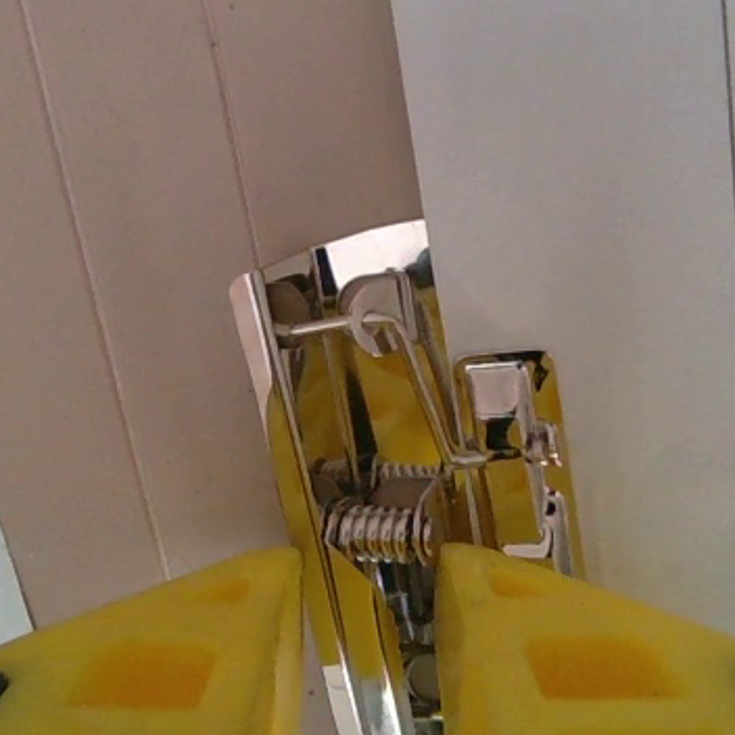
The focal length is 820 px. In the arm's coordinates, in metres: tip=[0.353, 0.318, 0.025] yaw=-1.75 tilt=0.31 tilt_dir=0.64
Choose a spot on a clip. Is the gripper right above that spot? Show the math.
Clip: at (406, 454)
Where the gripper would land: (372, 582)
Error right in the image ≈ 0.003 m
Error up in the image ≈ 0.015 m
Image right, in the arm's axes = (cos(yaw), sin(yaw)) = (cos(-1.75), sin(-1.75)) = (-0.178, -0.984)
Image up, in the arm's axes = (-sin(yaw), cos(yaw)) = (0.984, -0.178)
Move = error right × image right + error up × image up = 0.003 × (-0.178, -0.984) + 0.015 × (0.984, -0.178) = (0.014, -0.006) m
Goal = tip + move = (0.353, 0.318) + (0.014, -0.006) = (0.367, 0.312) m
Length of the move = √(0.014² + (-0.006)²) = 0.015 m
Lined up (within 0.02 m)? 0.015 < 0.02, so yes
